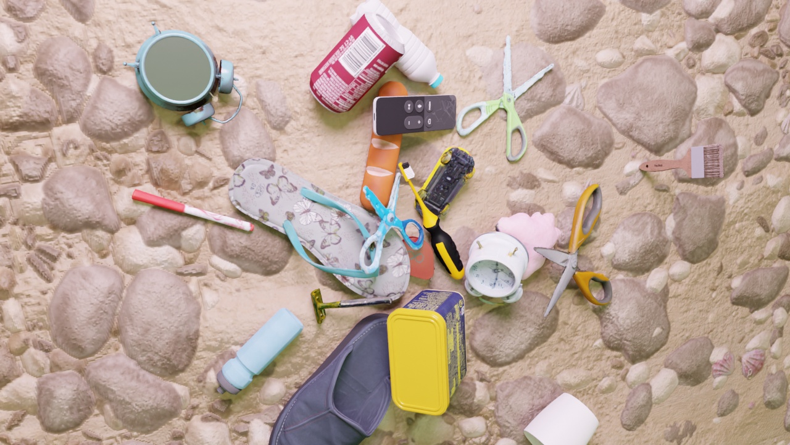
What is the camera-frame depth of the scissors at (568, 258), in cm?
83.6
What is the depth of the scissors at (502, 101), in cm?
78.0
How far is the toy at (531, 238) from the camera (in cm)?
81.0
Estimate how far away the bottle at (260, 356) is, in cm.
71.6
